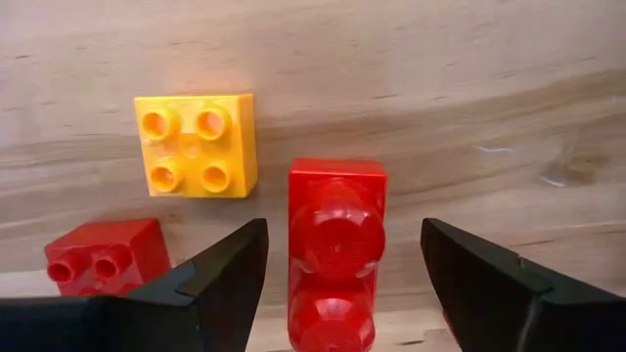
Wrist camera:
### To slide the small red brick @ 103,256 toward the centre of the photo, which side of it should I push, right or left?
Left.

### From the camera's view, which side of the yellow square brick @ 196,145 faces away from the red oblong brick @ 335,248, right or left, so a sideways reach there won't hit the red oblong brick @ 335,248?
Left.

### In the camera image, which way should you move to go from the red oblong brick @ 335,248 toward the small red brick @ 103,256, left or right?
Left.

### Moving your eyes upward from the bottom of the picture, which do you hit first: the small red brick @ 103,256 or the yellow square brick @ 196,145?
The small red brick.

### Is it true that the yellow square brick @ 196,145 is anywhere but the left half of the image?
No.

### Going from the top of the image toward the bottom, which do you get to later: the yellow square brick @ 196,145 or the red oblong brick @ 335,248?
The red oblong brick.

